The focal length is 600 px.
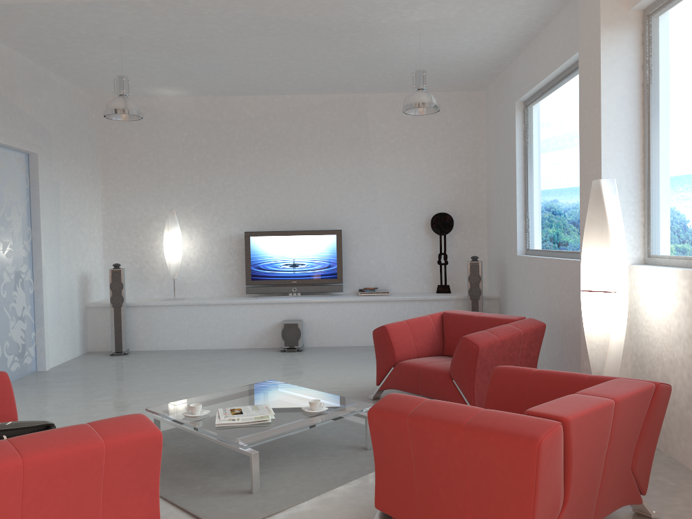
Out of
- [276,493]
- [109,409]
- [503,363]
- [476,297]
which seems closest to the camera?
[276,493]

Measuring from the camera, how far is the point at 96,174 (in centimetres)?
842

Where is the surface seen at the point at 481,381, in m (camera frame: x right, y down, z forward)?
(1.01, 0.91, 4.49)

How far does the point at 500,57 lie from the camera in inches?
274

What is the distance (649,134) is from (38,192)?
20.3 feet

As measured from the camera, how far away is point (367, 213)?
858 centimetres

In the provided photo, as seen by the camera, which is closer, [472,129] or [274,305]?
[274,305]

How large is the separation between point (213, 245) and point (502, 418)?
6787 millimetres

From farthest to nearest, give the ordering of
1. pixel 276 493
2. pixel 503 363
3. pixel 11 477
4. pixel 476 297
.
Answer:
pixel 476 297 > pixel 503 363 > pixel 276 493 > pixel 11 477

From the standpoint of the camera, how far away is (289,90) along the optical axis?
828 centimetres

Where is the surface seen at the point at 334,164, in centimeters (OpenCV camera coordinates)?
(-16, -136, 856)

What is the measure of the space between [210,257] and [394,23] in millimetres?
4327

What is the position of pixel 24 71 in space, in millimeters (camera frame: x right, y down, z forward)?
(-3510, -2056, 6546)

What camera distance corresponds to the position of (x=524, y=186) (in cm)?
708

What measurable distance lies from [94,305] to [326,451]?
5134 millimetres

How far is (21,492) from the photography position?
6.99ft

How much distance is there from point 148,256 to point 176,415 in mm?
5091

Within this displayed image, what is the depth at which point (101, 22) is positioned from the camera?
18.4 feet

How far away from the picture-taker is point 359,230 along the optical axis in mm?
8590

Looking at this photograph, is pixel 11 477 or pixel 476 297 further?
pixel 476 297

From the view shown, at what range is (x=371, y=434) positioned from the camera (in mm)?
2822

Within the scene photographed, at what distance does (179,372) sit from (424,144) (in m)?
4.56

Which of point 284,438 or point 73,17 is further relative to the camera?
point 73,17
